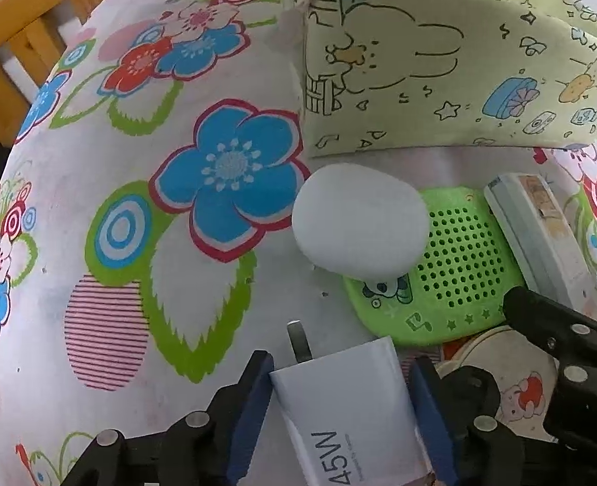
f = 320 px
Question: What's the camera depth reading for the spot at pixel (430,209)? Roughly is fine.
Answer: 14 cm

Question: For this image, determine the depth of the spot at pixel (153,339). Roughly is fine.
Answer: 13 cm

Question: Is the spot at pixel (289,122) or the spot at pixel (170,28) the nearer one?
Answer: the spot at pixel (289,122)

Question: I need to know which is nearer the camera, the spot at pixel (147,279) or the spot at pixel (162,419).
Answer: the spot at pixel (162,419)

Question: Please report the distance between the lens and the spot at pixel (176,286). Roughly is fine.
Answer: 14 cm

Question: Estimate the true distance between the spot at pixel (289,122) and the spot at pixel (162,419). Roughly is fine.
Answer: 16 cm

